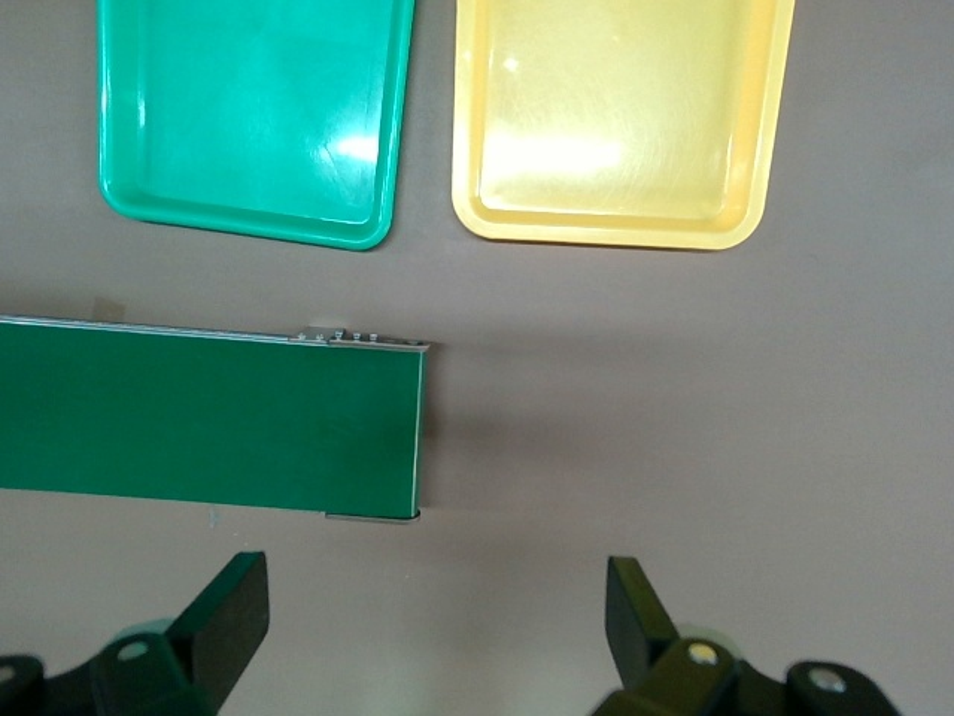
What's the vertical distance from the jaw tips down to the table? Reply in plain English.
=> The fingertips are 38.3 centimeters off the table.
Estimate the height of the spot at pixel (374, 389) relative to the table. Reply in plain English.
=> Relative to the table, the height of the spot at pixel (374, 389) is 6.7 centimeters.
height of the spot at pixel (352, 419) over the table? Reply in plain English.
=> The spot at pixel (352, 419) is 6.7 centimeters above the table.
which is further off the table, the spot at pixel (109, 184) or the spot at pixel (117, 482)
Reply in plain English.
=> The one that's higher is the spot at pixel (117, 482).
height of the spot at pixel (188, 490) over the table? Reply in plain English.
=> Relative to the table, the height of the spot at pixel (188, 490) is 7.0 centimeters.
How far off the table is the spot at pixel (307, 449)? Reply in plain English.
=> The spot at pixel (307, 449) is 6.8 centimeters above the table.
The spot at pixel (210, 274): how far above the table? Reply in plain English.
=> Relative to the table, the height of the spot at pixel (210, 274) is 0.0 centimeters.
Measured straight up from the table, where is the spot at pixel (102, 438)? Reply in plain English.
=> The spot at pixel (102, 438) is 7.0 centimeters above the table.
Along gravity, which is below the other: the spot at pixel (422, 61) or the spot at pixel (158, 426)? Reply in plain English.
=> Of the spot at pixel (422, 61) and the spot at pixel (158, 426), the spot at pixel (422, 61) is lower.
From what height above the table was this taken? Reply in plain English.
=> The camera is 52.9 centimeters above the table.
